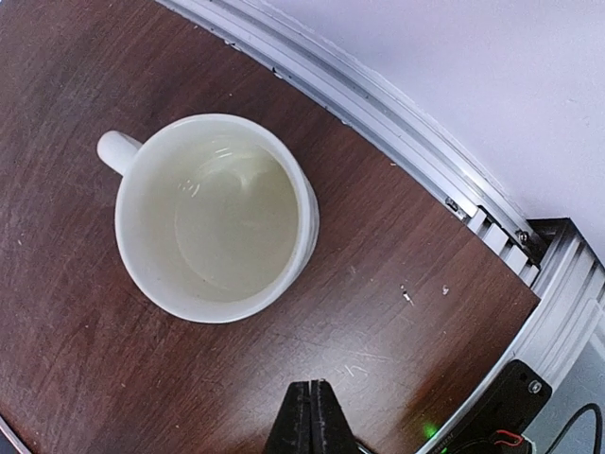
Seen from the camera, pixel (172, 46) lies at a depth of 8.5 inches.
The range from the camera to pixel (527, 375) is 8.1 inches.
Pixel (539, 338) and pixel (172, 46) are 15.4 inches apart.
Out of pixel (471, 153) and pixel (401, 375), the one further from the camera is pixel (471, 153).
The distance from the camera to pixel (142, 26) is 8.5 inches.
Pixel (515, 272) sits 8.5 inches from the camera.
